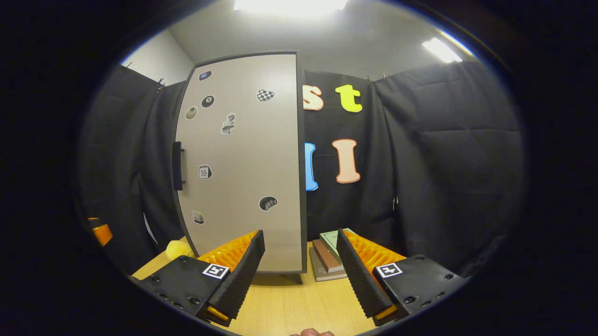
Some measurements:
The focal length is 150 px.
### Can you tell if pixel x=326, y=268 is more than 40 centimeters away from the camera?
Yes.

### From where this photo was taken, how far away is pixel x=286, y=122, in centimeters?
Pixel x=286, y=122 sits about 35.4 centimeters away.

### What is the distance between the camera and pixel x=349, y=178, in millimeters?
Maybe 904 millimeters.

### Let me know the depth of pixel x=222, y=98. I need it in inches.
Pixel x=222, y=98 sits about 12.8 inches away.

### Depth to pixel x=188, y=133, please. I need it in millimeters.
The depth is 320 millimeters.

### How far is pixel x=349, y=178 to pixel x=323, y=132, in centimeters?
Somewhere around 37.0 centimeters.

